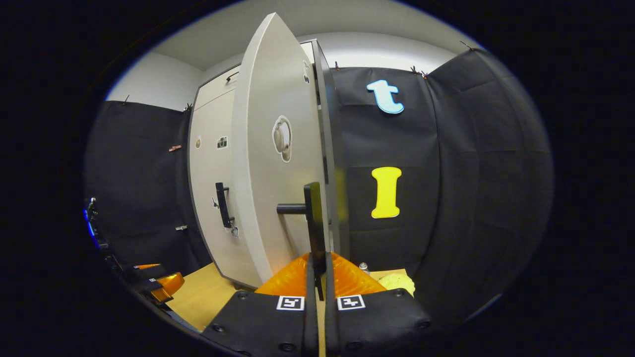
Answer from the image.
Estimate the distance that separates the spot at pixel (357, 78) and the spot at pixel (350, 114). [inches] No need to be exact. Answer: 13 in
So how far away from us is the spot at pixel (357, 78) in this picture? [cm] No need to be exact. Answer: 74 cm
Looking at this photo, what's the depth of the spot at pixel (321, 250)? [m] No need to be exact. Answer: 0.12 m
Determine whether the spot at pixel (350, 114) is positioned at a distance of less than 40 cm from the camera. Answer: no
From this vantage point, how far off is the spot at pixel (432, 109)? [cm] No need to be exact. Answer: 69 cm
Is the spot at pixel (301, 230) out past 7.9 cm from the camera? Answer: yes
